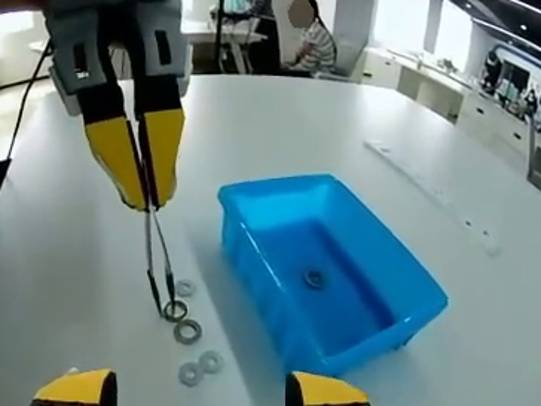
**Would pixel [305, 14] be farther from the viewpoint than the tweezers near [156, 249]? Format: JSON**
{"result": true}

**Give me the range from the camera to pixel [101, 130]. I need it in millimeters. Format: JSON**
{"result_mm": 129}

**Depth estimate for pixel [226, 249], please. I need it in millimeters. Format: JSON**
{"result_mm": 264}

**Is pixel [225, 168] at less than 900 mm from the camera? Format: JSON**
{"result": true}

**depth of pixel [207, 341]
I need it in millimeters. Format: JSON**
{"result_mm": 193}

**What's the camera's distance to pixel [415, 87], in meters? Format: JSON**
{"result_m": 2.923}

